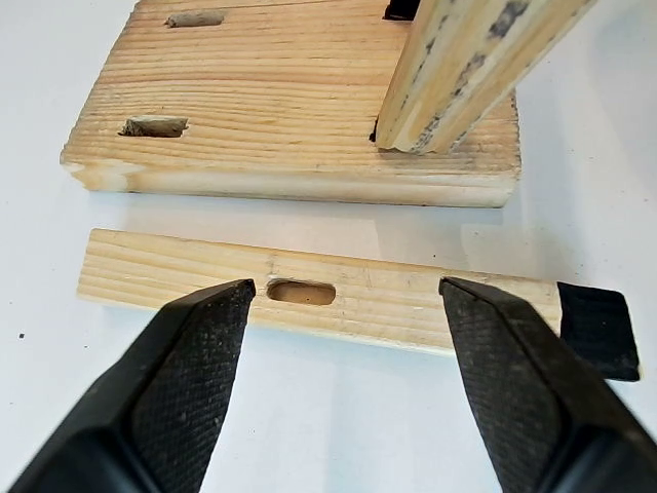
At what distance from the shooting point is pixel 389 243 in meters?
0.155

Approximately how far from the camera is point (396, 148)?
0.148 metres

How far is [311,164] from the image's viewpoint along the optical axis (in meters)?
0.150

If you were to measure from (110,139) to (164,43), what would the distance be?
7.0cm

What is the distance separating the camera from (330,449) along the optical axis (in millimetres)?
128

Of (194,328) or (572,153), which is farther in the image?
(572,153)

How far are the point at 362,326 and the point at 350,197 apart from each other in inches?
2.72

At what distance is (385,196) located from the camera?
156 mm

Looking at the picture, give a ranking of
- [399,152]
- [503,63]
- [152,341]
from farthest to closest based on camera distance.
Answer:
[399,152] → [503,63] → [152,341]

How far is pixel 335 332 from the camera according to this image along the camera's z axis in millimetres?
126

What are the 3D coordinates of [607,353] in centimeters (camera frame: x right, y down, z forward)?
(10.3, 3.3, 11.8)

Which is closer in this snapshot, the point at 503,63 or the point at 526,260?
the point at 503,63

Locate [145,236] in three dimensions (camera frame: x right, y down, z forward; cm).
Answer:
(-9.1, -1.4, 14.7)

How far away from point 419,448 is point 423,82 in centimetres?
13.6

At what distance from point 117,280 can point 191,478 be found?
0.115 m

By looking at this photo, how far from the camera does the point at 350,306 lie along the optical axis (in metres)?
0.128

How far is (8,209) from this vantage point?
0.191m

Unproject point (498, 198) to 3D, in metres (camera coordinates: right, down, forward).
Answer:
(0.078, -0.033, 0.150)

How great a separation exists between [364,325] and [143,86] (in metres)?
0.180

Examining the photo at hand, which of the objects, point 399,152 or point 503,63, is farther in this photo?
point 399,152

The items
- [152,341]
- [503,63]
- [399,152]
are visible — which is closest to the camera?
[152,341]

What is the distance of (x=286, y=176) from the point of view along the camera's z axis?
0.153 meters

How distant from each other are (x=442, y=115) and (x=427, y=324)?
0.262 feet
